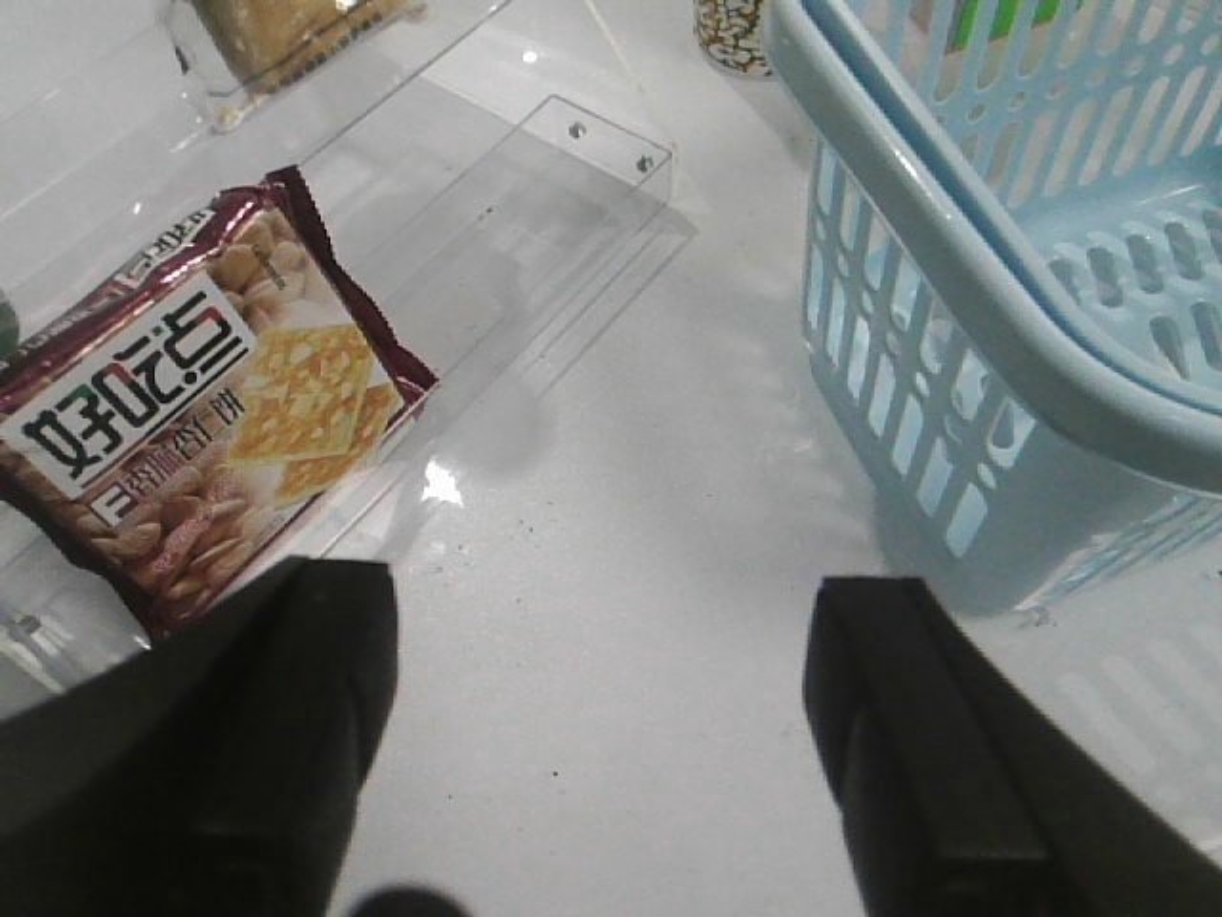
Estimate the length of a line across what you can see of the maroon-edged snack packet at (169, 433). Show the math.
True span ≈ 13.6 cm
Endpoints: (46, 529), (358, 286)
Span in pixels = √((358 − 46)² + (529 − 286)²) = 395 px
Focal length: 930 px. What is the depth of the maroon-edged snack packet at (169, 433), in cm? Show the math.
Distance = focal length × true span ÷ span in pixels = 930 × 13.6 ÷ 395 = 32.0 cm
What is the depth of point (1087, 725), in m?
0.347
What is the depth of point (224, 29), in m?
0.356
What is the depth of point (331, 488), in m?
0.384
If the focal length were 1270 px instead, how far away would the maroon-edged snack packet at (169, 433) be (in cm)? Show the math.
Distance = focal length × true span ÷ span in pixels = 1270 × 13.6 ÷ 395 = 43.7 cm
